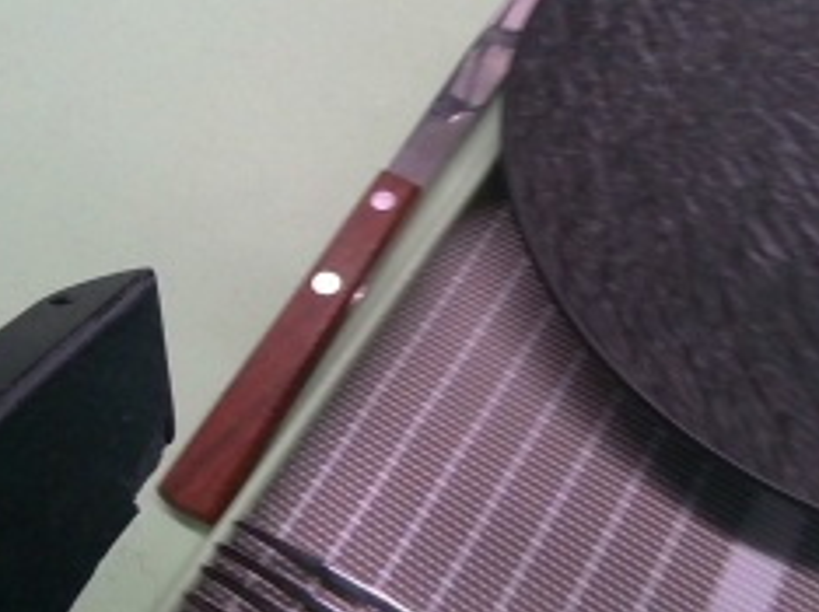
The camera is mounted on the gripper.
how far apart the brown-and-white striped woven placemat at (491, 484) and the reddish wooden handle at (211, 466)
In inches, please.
2.6 inches

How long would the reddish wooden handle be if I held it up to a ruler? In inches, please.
4.0 inches

